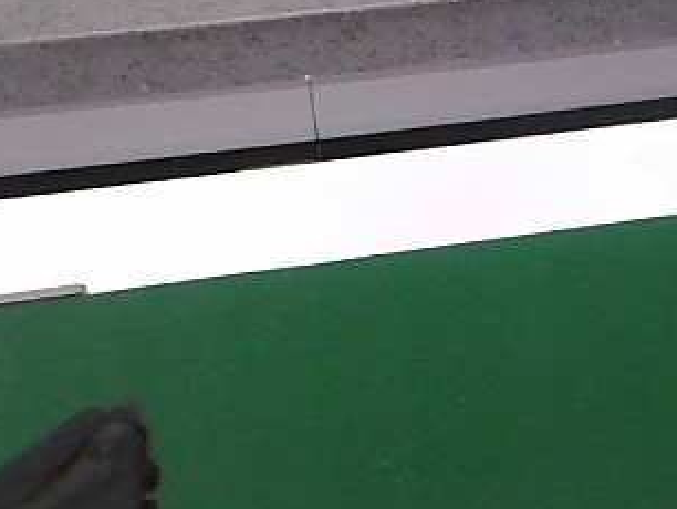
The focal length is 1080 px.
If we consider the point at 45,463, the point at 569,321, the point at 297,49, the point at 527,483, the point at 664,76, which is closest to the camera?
the point at 45,463

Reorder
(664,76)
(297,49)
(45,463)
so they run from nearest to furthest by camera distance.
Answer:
(45,463), (297,49), (664,76)

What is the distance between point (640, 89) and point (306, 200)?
204mm

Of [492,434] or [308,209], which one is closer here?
[492,434]

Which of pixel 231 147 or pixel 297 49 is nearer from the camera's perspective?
pixel 297 49

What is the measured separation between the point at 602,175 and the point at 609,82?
6.3 cm

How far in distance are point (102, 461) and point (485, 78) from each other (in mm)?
519

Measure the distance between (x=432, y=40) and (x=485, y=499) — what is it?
29.3cm

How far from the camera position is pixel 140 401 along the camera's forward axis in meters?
0.403

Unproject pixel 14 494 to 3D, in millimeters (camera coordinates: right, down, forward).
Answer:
(-27, 20, 94)

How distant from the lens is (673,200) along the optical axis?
0.560m

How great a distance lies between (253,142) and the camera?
24.37 inches

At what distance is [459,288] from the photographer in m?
0.428

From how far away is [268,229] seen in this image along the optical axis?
57.7 centimetres

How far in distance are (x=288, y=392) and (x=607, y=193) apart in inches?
9.81

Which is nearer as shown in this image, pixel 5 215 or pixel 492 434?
pixel 492 434

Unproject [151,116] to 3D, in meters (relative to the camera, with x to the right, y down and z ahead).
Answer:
(-0.101, -0.075, 0.600)

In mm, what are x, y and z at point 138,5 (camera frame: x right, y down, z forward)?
(-103, -129, 575)

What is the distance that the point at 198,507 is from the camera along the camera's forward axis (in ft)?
1.195

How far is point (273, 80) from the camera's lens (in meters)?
0.584

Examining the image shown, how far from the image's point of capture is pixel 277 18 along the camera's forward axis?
55.7 centimetres

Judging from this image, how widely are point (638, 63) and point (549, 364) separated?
27.2cm

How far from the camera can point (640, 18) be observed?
571 mm
